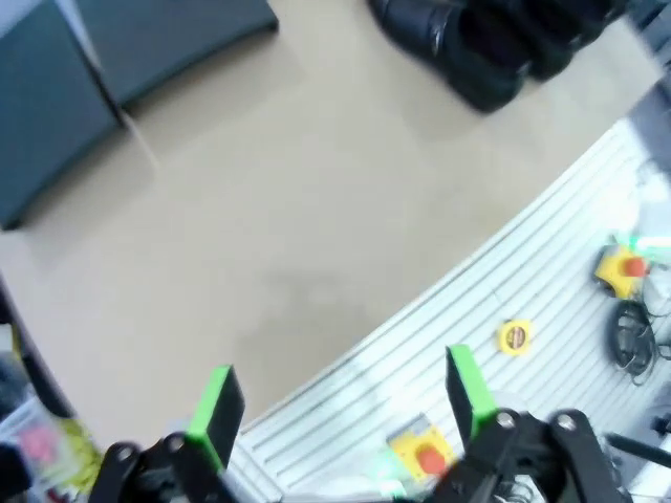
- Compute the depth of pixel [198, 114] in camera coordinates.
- roughly 43.0 centimetres
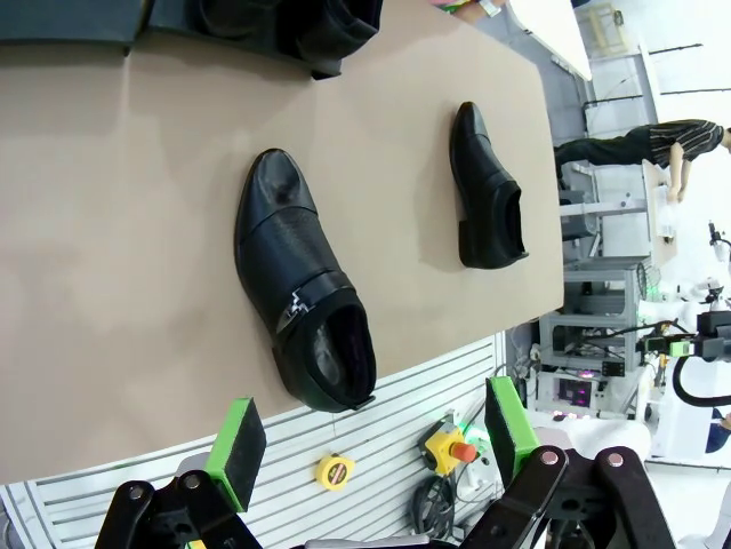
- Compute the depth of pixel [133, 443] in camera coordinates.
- roughly 33.1 centimetres
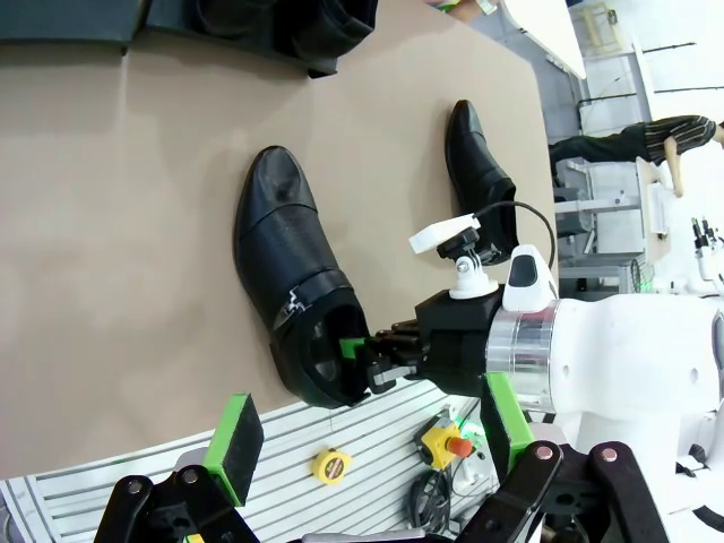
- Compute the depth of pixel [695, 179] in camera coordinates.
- roughly 250.7 centimetres
